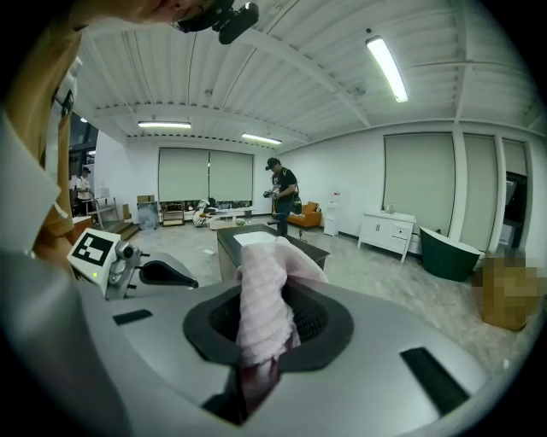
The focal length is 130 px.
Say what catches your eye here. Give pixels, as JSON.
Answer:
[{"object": "person", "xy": [281, 201]}]

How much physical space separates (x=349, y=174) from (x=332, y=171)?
0.533 meters

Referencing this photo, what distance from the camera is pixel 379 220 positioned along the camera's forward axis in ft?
6.769

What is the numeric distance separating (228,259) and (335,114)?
3.396 m

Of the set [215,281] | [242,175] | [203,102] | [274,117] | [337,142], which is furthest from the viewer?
[242,175]

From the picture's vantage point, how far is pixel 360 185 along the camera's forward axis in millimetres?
2785

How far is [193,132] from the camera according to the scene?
3431 mm

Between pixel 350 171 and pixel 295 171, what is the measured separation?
6.972 feet

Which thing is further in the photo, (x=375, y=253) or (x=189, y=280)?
(x=375, y=253)

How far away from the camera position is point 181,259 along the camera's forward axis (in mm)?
1892

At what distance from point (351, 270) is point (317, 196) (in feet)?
8.714

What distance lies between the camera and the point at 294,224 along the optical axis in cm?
418.6

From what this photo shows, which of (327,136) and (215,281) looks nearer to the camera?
(215,281)

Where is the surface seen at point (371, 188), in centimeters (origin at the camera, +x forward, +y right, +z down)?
(256.8, 231.4, -62.9)

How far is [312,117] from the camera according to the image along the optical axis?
2567mm

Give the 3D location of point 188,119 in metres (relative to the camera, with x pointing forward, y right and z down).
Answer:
(2.534, -2.184, -2.495)

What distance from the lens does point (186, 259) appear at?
1.908 m

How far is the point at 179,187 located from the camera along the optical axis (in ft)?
13.360
